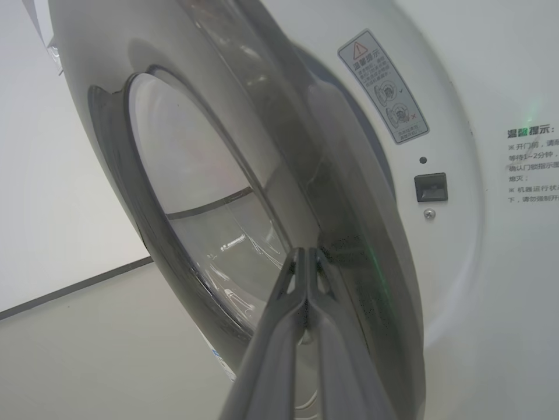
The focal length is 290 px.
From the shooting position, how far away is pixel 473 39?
0.16m

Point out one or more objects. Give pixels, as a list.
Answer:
- warning sticker (383, 88)
- white washing machine (508, 262)

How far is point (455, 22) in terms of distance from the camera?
0.16m

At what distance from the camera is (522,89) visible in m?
0.14

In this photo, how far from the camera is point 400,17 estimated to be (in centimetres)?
18.3
